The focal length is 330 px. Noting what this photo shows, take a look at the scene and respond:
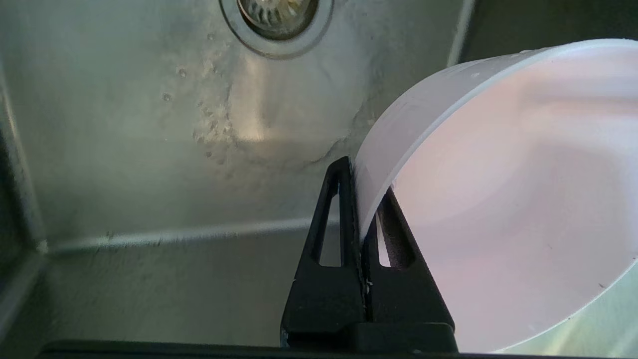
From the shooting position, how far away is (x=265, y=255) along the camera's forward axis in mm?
380

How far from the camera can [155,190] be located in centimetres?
35.7

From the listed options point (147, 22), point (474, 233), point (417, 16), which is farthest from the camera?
point (417, 16)

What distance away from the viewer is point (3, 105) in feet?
0.895

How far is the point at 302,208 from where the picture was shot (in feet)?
1.427

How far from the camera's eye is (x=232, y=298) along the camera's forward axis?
0.335m

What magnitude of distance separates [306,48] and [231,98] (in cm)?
10.0

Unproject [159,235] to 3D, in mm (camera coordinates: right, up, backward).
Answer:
(-184, -59, -370)

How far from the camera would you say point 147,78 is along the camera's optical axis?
31.1 centimetres

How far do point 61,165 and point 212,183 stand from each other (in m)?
0.144

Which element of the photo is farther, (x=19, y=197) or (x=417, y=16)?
(x=417, y=16)

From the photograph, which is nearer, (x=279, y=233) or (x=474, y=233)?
(x=474, y=233)

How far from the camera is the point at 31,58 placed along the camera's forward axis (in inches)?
10.61

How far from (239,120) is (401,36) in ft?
0.737

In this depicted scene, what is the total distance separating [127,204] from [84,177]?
0.048 metres

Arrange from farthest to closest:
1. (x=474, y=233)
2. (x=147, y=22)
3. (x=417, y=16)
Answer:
(x=417, y=16)
(x=147, y=22)
(x=474, y=233)

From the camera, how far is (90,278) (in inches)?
12.50

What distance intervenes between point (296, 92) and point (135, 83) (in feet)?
0.542

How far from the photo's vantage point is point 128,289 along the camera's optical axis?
0.318 m

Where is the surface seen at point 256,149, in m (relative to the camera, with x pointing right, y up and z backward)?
(-0.076, 0.041, -0.386)

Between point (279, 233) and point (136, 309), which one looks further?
point (279, 233)

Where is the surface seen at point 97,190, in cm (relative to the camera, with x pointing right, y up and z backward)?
(-23.0, -0.6, -33.2)

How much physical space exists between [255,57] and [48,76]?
0.607 ft
